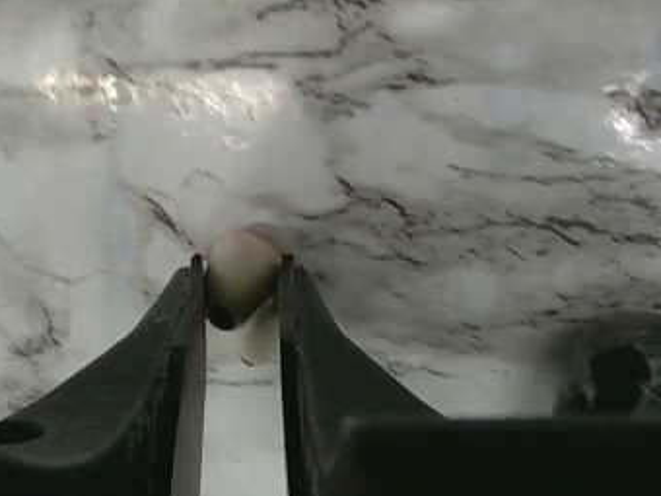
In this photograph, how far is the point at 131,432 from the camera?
0.244 feet

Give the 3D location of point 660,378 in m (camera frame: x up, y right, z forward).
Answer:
(-0.021, 0.054, 0.130)

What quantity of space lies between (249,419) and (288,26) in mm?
91

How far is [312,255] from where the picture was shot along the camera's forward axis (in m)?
0.15

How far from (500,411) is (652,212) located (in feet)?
0.17

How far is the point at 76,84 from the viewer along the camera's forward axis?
0.463 feet

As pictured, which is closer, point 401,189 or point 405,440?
point 405,440

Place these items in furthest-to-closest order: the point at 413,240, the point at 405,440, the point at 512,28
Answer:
the point at 413,240, the point at 512,28, the point at 405,440

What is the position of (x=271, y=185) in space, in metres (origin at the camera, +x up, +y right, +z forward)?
(0.012, -0.011, 0.145)

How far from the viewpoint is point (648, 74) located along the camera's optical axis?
0.12 meters

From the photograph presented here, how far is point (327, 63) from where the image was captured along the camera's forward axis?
0.13 meters

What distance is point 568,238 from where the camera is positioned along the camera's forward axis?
0.14 meters

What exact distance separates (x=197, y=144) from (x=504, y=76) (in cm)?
5.7

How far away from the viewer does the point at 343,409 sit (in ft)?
0.27

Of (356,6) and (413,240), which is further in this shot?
(413,240)

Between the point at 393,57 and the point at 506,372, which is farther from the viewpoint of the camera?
the point at 506,372

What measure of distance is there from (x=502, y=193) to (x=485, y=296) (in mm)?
22

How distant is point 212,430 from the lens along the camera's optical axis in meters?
0.18

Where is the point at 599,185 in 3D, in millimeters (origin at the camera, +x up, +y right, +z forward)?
(11, 46, 134)

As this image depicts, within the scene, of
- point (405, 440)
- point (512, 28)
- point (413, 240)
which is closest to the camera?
point (405, 440)

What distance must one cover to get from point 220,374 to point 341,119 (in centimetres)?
6.7

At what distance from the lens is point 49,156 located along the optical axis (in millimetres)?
150
